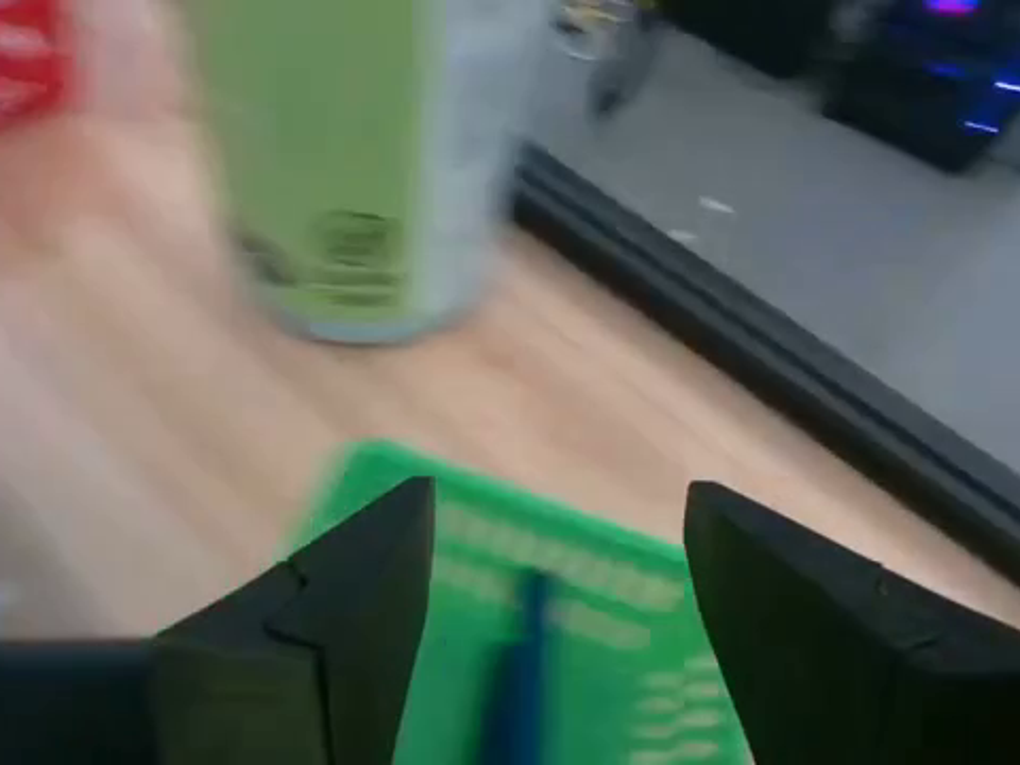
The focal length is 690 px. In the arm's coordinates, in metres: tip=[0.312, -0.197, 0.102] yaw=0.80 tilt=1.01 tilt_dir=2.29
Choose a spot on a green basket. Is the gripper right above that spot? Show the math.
Green basket: pixel (477, 570)
Where the gripper would land: (492, 683)
Gap right in the picture: about -0.007 m
Gap up in the picture: about 0.028 m
Picture right, in the arm's axes = (cos(yaw), sin(yaw)) = (cos(0.80), sin(0.80)) = (0.697, 0.717)
Picture up, in the arm's axes = (-sin(yaw), cos(yaw)) = (-0.717, 0.697)
Move = gap right * picture right + gap up * picture up = -0.007 * (0.697, 0.717) + 0.028 * (-0.717, 0.697) = (-0.025, 0.014) m
Goal = tip + move = (0.312, -0.197) + (-0.025, 0.014) = (0.287, -0.183) m
Length of the move = sqrt((-0.025)^2 + 0.014^2) = 0.029 m
Lined up (within 0.02 m)? 0.029 >= 0.02, so no
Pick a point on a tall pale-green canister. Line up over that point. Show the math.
Tall pale-green canister: pixel (345, 147)
Where the gripper would land: (492, 683)
Gap right in the picture: about -0.054 m
Gap up in the picture: about 0.122 m
Picture right, in the arm's axes = (cos(yaw), sin(yaw)) = (cos(0.80), sin(0.80)) = (0.697, 0.717)
Picture up, in the arm's axes = (-sin(yaw), cos(yaw)) = (-0.717, 0.697)
Move = gap right * picture right + gap up * picture up = -0.054 * (0.697, 0.717) + 0.122 * (-0.717, 0.697) = (-0.125, 0.046) m
Goal = tip + move = (0.312, -0.197) + (-0.125, 0.046) = (0.187, -0.151) m
Length of the move = sqrt((-0.125)^2 + 0.046^2) = 0.133 m
Lined up already (within 0.02 m)? 0.133 >= 0.02, so no
